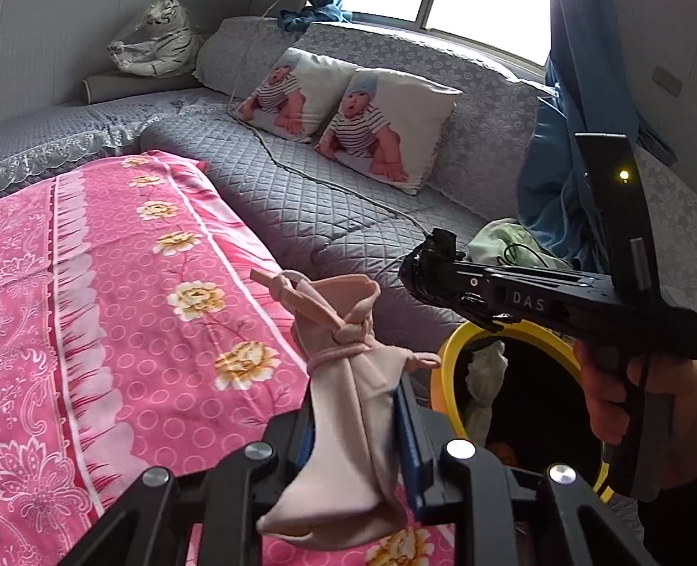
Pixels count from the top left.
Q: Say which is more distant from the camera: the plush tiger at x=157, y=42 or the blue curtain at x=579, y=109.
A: plush tiger
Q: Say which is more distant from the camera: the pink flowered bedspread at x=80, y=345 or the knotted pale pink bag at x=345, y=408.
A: pink flowered bedspread
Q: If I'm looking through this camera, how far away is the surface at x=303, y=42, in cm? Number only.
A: 126
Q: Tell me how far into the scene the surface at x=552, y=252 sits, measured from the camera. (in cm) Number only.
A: 67
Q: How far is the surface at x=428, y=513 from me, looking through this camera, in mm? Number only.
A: 61
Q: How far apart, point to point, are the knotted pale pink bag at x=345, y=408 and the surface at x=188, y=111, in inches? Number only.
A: 56
